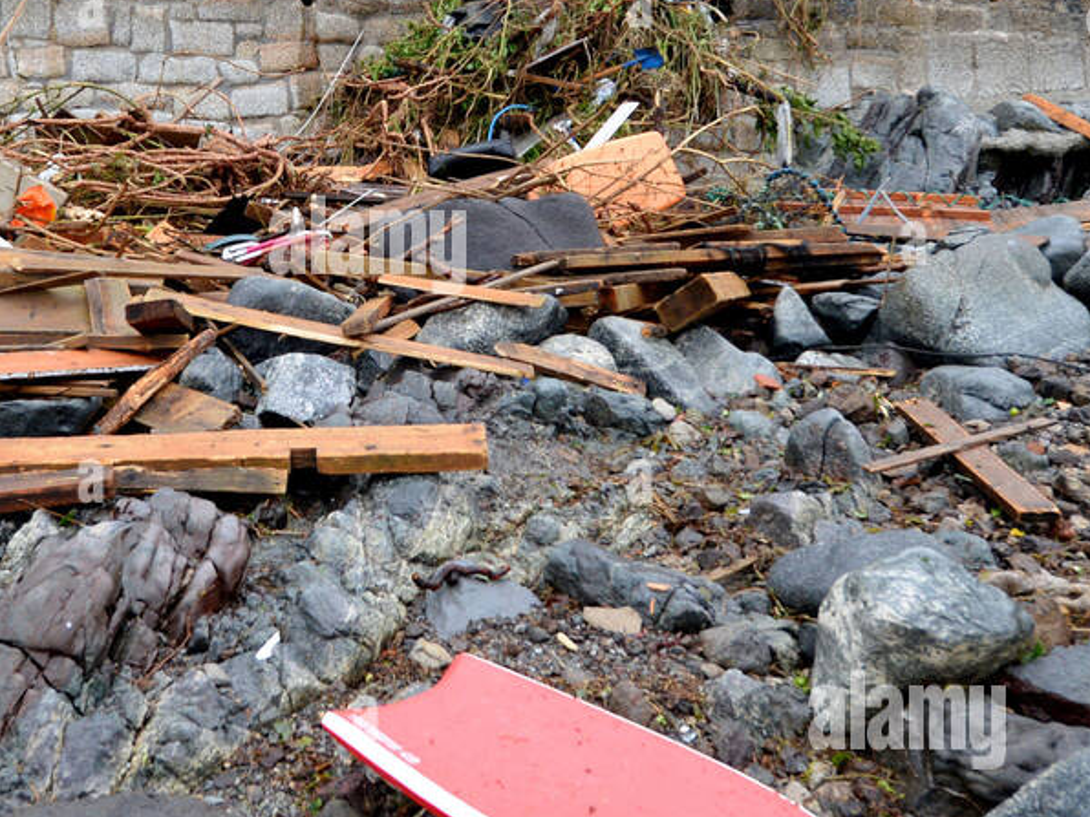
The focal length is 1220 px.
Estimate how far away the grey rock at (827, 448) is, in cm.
400.4
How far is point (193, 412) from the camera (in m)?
3.895
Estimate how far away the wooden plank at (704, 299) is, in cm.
494.1
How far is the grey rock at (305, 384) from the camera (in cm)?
406.6
